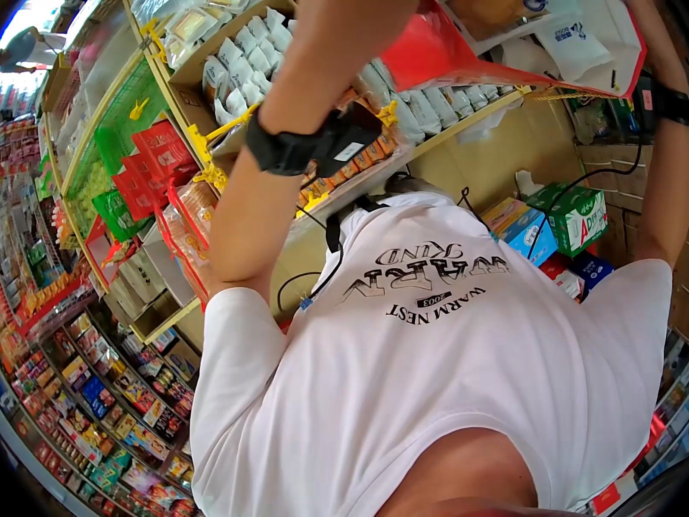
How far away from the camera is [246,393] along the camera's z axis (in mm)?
189

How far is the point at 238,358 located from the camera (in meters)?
0.205

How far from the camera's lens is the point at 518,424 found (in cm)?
12.0

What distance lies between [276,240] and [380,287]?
11.3cm

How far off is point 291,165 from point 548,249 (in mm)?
1282

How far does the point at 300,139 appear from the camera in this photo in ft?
0.522

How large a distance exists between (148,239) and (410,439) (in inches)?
36.52

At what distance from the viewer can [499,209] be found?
1238 mm

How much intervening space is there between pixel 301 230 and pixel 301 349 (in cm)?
39.3

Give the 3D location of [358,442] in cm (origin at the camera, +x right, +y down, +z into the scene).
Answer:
(0.8, 12.3, 14.5)

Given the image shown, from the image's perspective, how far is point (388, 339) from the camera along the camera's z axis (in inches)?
7.96

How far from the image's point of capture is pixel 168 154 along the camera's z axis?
599 millimetres

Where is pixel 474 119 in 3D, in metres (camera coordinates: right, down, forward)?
(0.317, -0.337, 0.526)

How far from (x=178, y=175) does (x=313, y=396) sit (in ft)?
2.429

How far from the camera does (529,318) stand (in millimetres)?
175

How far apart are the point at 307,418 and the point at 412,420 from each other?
0.241ft

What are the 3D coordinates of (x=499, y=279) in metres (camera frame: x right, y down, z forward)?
(0.153, 0.023, 0.229)

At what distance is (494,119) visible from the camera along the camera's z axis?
0.633 m
